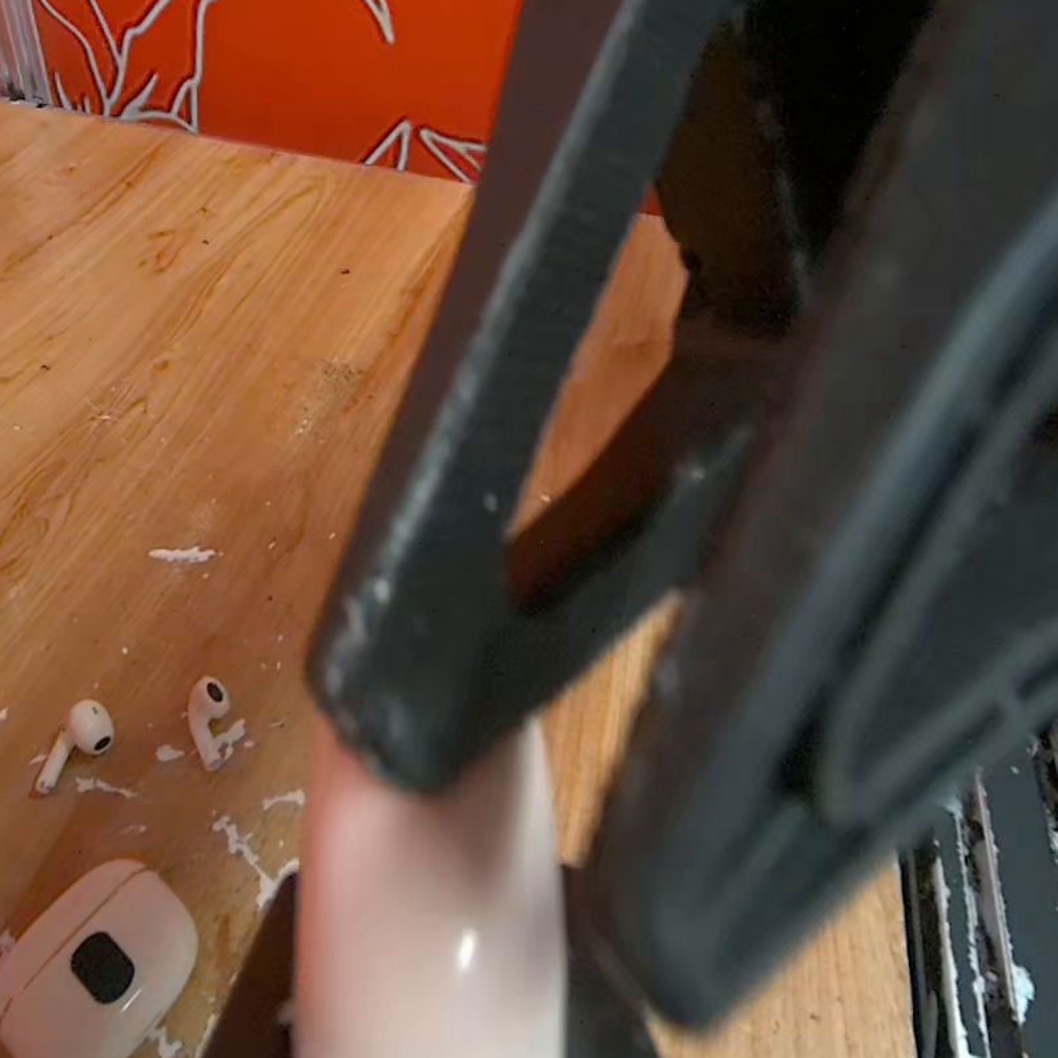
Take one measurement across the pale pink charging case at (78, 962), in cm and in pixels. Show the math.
True size ≈ 4.9 cm
Edge pixels: (35, 919), (148, 1032)
Size in pixels = √((148 − 35)² + (1032 − 919)²) = 160 px
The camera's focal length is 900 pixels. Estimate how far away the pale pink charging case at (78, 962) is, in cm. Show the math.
Depth = focal length × true size / size in pixels = 900 × 4.9 / 160 = 27.6 cm
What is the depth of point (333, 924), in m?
0.075
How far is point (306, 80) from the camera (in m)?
0.769
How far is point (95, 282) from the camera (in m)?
0.562
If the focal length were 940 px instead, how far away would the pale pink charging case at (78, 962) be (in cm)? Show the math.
Depth = focal length × true size / size in pixels = 940 × 4.9 / 160 = 28.8 cm
